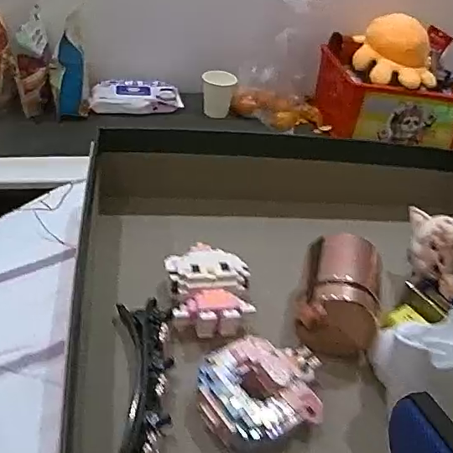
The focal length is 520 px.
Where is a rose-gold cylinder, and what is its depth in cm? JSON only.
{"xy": [340, 297], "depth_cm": 24.9}
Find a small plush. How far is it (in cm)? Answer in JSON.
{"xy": [451, 247], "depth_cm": 27.0}
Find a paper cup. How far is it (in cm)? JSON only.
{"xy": [220, 90], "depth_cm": 107.0}
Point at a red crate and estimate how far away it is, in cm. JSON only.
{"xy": [394, 108], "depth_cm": 99.0}
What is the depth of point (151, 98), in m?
1.103
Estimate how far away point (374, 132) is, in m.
1.033
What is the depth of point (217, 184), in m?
0.351
